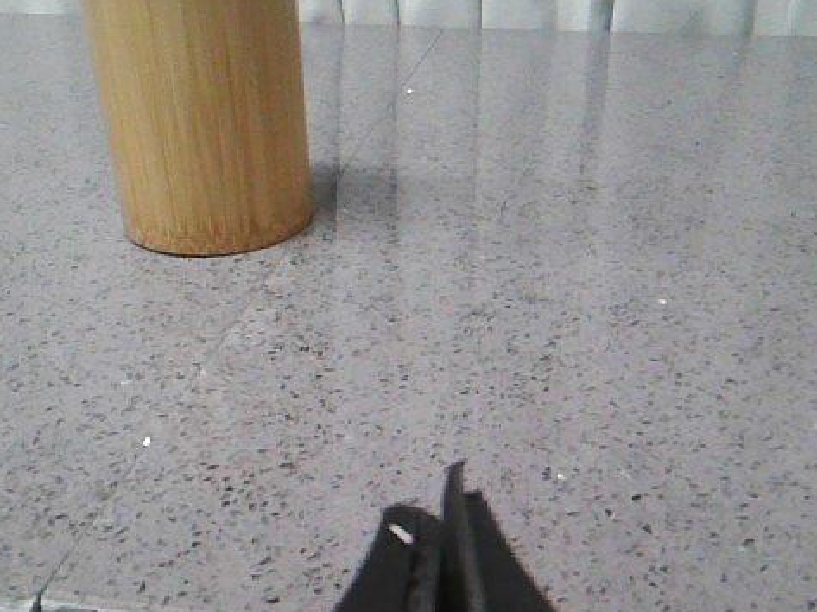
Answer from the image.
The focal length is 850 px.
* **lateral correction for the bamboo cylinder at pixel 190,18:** left: 0.084 metres
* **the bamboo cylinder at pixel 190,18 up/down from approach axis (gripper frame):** up: 0.069 metres
